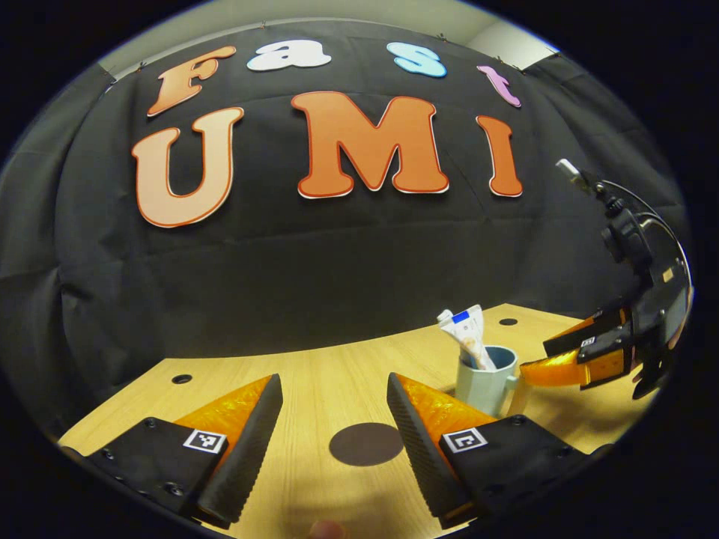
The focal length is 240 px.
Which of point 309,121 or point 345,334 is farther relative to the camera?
point 345,334

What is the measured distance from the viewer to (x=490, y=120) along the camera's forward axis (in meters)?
0.547

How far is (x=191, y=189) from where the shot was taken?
39.2cm

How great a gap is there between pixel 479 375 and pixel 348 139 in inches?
21.59

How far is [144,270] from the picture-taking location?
15.27 inches

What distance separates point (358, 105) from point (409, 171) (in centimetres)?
22.8

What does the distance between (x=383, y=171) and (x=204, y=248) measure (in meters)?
0.444

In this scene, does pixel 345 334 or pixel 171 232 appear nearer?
pixel 171 232

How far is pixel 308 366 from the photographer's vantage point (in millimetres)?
469

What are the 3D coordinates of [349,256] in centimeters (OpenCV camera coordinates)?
(-2.2, -3.3, 52.8)

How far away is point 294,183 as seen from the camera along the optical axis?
18.10 inches

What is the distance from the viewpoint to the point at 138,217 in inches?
14.26

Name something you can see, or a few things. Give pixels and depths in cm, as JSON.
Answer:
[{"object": "coaster", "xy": [366, 443], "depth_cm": 23.2}, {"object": "cup", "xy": [487, 383], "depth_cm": 22.1}]

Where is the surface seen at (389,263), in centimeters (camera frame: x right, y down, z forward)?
(7.2, -1.5, 56.0)

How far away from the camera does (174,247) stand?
1.335 ft

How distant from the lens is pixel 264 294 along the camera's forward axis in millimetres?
489

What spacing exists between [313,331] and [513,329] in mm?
515
